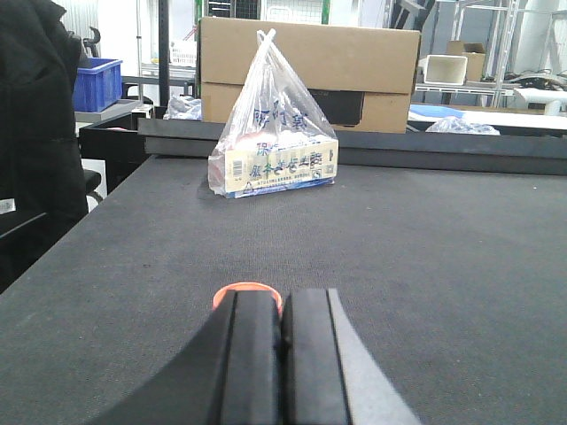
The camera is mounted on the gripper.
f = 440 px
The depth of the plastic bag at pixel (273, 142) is 71 centimetres.
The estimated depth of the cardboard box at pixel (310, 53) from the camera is 88 centimetres.
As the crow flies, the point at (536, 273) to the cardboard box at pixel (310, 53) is 58 centimetres.
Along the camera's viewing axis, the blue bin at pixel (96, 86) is 139 centimetres out.
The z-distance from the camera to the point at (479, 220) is 67 centimetres.
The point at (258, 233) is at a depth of 57 centimetres.
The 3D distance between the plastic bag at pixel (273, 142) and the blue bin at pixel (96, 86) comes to 92 centimetres.
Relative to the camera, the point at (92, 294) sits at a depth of 42 centimetres.
